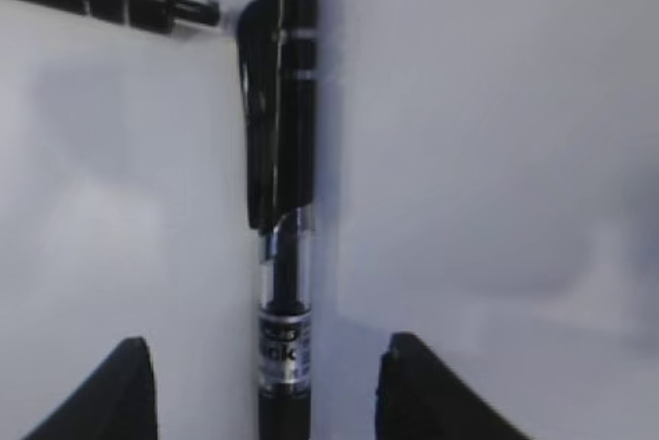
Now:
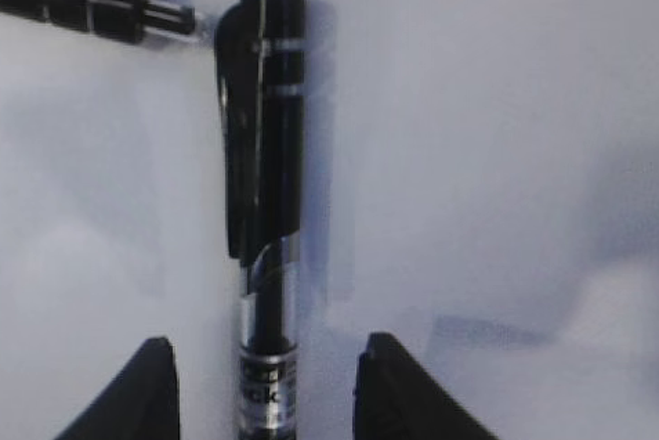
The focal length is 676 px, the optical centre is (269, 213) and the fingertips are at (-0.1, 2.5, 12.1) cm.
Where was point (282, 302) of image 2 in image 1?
[298, 267]
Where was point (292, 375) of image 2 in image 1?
[306, 335]
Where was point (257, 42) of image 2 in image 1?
[276, 31]
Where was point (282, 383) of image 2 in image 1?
[298, 342]
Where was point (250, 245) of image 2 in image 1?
[269, 214]
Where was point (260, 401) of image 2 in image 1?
[278, 359]
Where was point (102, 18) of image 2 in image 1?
[137, 11]
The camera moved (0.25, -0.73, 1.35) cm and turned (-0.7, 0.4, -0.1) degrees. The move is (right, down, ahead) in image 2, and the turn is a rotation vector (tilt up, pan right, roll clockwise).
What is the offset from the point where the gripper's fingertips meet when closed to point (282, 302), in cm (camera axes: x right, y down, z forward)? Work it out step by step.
In image 1: (298, 267)
Lens distortion: small
Without the rotation = (298, 267) rotated by (0.7, -0.4, 0.1) degrees = (293, 259)
Shift in y = 259 - 302 = -43 px
Pixels from centre = 259 - 213 = 46 px
Depth = (focal length * move down - pixels from centre * move ahead) / shift = (676 * (-0.73) - 46 * 1.35) / (-43) = (-493.48 - 62.1) / (-43) = -555.58 / (-43) = 12.9 cm
Right of the camera = (x - centre x) * depth / focal length = (282 - 269) * 12.9 / 676 = 0.2 cm
Down from the camera = (y - centre y) * depth / focal length = (302 - 213) * 12.9 / 676 = 1.7 cm
From the fingertips = (right, down, depth) - fingertips = (0.2, 1.7, 12.9) - (-0.1, 2.5, 12.1) = (0.3, -0.8, 0.8) cm
Is that point where the fingertips would close? maybe
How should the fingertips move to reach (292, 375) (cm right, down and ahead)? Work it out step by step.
In image 1: (306, 335)
Lens distortion: small
Without the rotation = (306, 335) rotated by (0.7, -0.4, 0.1) degrees = (301, 327)
Shift in y = 327 - 375 = -48 px
Pixels from centre = 327 - 213 = 114 px
Depth = (focal length * move down - pixels from centre * move ahead) / shift = (676 * (-0.73) - 114 * 1.35) / (-48) = (-493.48 - 153.9) / (-48) = -647.38 / (-48) = 13.5 cm
Right of the camera = (x - centre x) * depth / focal length = (292 - 269) * 13.5 / 676 = 0.5 cm
Down from the camera = (y - centre y) * depth / focal length = (375 - 213) * 13.5 / 676 = 3.2 cm
From the fingertips = (right, down, depth) - fingertips = (0.5, 3.2, 13.5) - (-0.1, 2.5, 12.1) = (0.6, 0.7, 1.4) cm
Is that point where the fingertips would close? maybe
